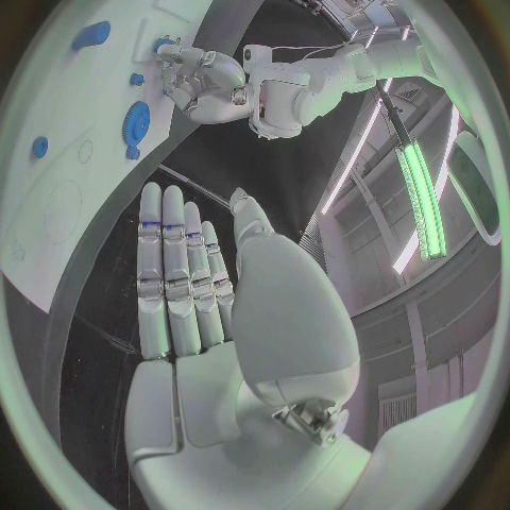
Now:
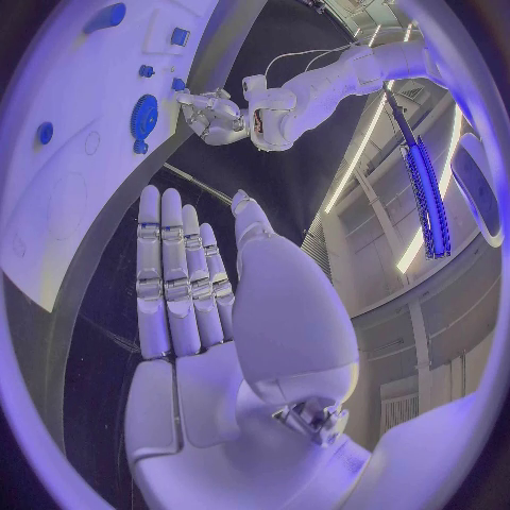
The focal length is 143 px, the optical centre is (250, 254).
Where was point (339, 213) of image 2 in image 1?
[336, 214]
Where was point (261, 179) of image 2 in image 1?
[257, 180]
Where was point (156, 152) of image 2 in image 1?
[150, 156]
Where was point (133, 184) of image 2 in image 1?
[127, 188]
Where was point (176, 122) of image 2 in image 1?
[170, 125]
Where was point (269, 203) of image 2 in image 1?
[265, 205]
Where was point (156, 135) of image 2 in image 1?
[149, 140]
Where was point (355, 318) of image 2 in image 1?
[353, 318]
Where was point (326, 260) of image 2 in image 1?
[323, 261]
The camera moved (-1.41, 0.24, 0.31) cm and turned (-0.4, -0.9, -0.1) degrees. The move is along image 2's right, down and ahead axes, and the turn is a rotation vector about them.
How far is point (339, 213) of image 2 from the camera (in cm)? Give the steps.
Match in image 1: (336, 214)
Lens distortion: too large to triangulate
Depth ≈ 239.8 cm
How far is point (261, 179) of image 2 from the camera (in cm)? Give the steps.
Match in image 1: (257, 180)
Lens distortion: too large to triangulate
Depth ≈ 108.9 cm
